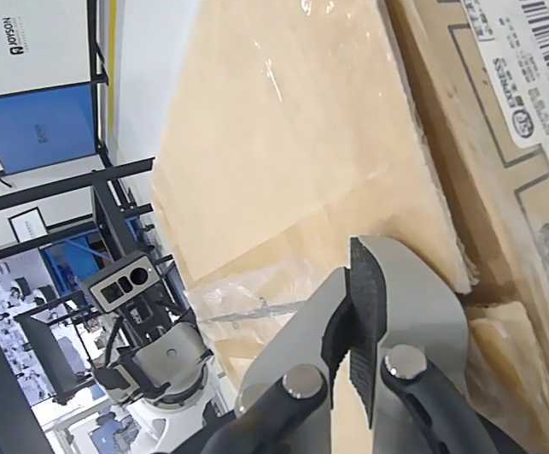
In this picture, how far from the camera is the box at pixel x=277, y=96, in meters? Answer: Estimated at 0.124 meters.
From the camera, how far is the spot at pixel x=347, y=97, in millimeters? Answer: Approximately 101 millimeters.
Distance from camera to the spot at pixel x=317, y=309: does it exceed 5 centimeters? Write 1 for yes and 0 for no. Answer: 1
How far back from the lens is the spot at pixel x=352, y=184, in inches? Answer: 4.3 inches or so.
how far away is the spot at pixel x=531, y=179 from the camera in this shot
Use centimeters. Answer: I'd estimate 8.8 centimeters.
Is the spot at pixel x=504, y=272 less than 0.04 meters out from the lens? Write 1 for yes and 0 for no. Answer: 0
